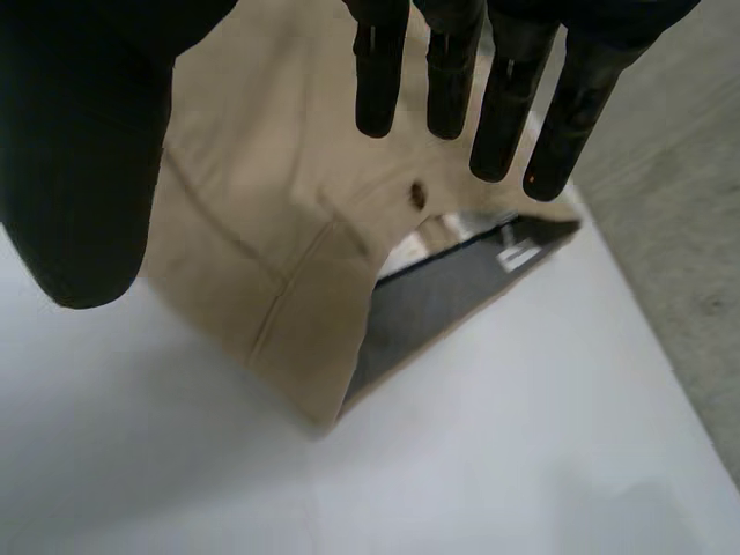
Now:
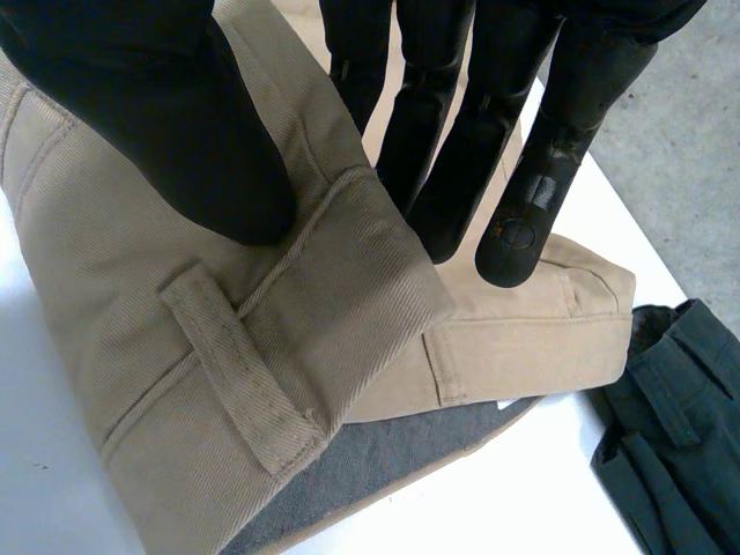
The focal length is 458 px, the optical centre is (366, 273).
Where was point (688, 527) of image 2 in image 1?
out of view
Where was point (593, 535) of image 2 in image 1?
out of view
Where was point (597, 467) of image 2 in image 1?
out of view
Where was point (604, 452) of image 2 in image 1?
out of view
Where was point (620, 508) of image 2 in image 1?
out of view
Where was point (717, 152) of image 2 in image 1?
out of view
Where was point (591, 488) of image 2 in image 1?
out of view
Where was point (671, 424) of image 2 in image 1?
out of view
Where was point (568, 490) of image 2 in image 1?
out of view
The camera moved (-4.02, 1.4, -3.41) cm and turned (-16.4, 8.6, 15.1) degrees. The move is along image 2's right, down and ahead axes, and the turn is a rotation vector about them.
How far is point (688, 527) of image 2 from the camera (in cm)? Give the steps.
Same point in image 1: out of view, so can't triangulate
Depth by eye ≈ 24.9 cm
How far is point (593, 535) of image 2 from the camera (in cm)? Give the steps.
Same point in image 1: out of view, so can't triangulate
Depth by eye ≈ 24.9 cm
